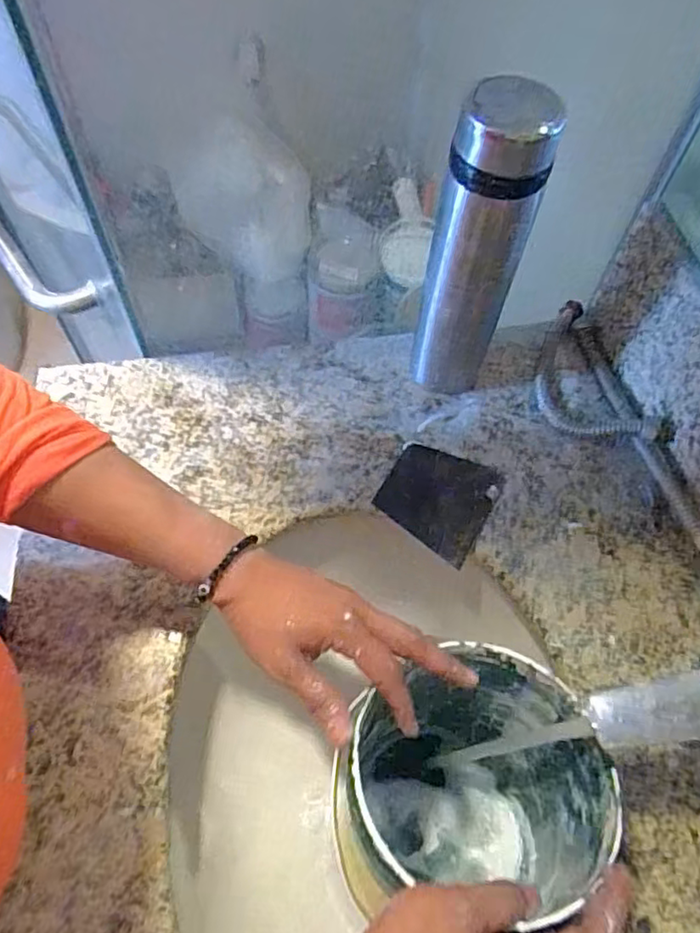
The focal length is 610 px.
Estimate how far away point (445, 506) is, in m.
0.573
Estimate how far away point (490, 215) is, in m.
0.493
